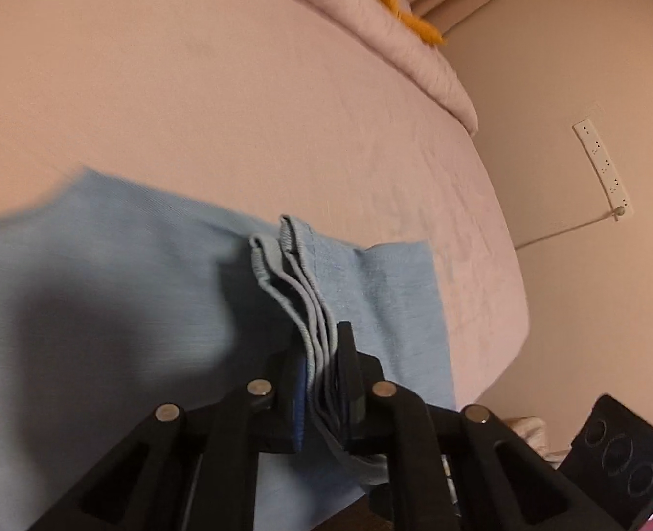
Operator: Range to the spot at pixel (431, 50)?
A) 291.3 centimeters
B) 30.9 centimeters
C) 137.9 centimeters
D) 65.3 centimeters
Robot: D
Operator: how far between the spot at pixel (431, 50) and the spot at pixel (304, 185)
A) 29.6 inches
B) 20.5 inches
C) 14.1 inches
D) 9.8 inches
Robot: A
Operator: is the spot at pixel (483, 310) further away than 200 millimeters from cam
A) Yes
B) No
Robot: A
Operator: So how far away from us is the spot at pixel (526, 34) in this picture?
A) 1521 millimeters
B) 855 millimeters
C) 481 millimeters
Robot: B
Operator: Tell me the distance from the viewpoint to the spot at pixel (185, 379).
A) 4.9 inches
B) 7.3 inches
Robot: A
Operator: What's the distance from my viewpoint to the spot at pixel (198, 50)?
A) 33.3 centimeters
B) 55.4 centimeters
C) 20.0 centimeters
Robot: C
